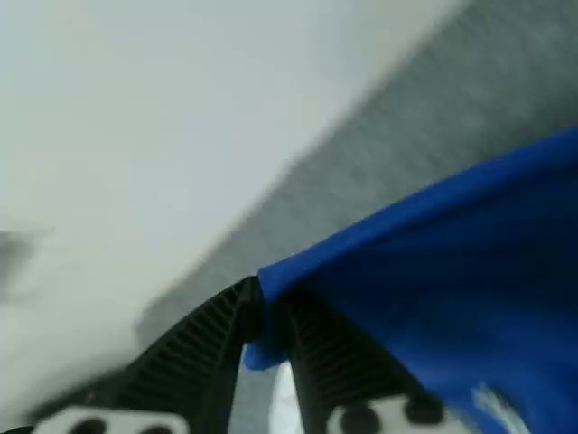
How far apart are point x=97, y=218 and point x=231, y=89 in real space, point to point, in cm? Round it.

23 centimetres

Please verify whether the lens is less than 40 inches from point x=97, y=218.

Yes

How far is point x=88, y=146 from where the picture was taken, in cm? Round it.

42 centimetres

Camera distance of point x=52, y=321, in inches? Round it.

24 inches

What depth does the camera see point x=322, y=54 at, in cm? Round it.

44 centimetres

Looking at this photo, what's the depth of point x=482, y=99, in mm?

386 millimetres

